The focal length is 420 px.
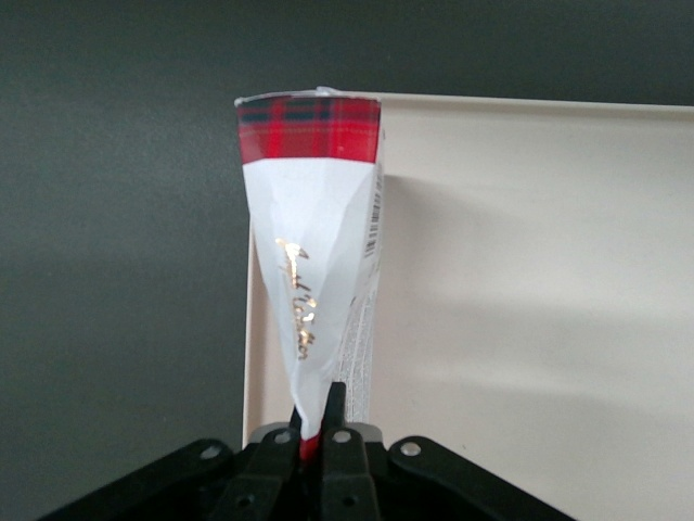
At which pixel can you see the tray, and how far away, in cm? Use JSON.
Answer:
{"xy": [519, 281], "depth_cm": 24.9}

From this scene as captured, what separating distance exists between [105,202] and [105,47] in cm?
9.3

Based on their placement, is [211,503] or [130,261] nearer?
[211,503]

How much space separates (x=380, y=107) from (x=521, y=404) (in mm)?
208

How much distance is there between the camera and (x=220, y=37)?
249mm

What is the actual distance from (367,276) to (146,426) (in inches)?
8.24

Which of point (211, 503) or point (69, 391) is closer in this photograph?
point (211, 503)

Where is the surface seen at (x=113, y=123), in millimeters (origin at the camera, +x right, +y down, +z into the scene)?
(-144, -87, 255)

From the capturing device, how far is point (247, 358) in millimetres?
252

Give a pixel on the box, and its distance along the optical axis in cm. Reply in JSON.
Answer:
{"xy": [312, 262], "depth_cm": 11.9}

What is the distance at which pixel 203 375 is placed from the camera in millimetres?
263

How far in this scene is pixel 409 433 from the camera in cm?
25.8

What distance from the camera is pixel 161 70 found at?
0.251m

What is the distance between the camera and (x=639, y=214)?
0.244m

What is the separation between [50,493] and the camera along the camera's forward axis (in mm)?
272

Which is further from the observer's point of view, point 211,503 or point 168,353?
point 168,353

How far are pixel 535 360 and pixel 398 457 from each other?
176 mm

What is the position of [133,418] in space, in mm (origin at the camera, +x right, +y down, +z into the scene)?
(-138, 97, 267)

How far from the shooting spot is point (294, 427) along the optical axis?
12.4 centimetres
